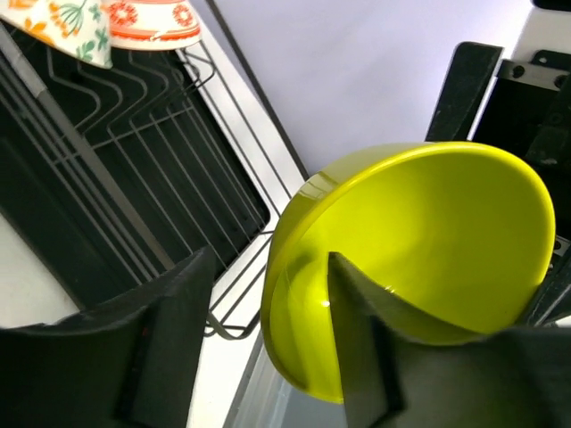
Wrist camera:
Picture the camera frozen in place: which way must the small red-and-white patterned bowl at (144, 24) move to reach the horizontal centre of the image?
Right.
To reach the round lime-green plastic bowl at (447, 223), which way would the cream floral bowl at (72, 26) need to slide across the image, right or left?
Right.
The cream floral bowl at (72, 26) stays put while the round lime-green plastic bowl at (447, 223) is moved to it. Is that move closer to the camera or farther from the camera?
Farther.
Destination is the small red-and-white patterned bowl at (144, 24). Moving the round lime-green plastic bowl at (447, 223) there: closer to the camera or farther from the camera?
Farther.
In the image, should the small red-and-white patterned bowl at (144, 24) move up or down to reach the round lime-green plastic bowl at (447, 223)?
Down.
